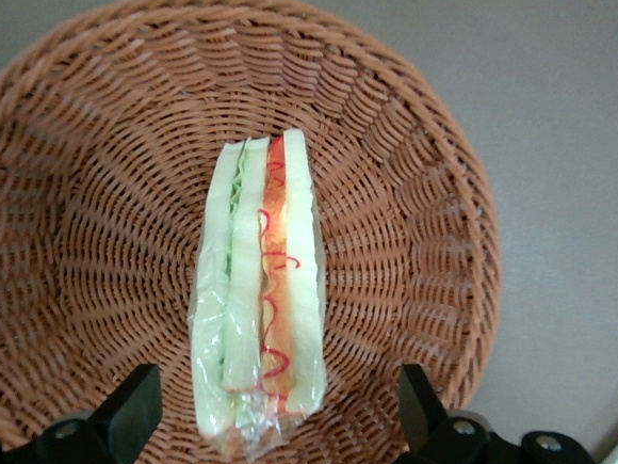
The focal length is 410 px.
1. Tell me the distance from the viewpoint to the basket at column 75, row 193. (Unit: meters) Answer in JSON.
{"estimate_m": 0.247}
2. How far does the camera sit from the point at column 549, row 380? (Unit: meters) Answer in JSON.
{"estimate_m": 0.275}
3. depth of the point at column 196, row 339
(Unit: meters) Answer in JSON.
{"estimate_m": 0.179}
4. Which of the point at column 217, row 436 or the point at column 194, row 145 is the shorter distance from the camera? Answer in JSON.
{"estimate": "point at column 217, row 436"}
5. camera to the point at column 237, row 243 distance pls
(Unit: meters) Answer in JSON.
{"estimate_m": 0.186}
6. Tell me if the point at column 433, row 15 is beyond 0.1 m from the camera. Answer in JSON.
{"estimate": true}
7. Find the depth of the point at column 312, row 93. (Unit: meters) Answer in JSON.
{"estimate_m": 0.231}
8. From the basket at column 75, row 193, how far is the point at column 237, row 243? (Unit: meters) Answer in JSON.
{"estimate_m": 0.126}
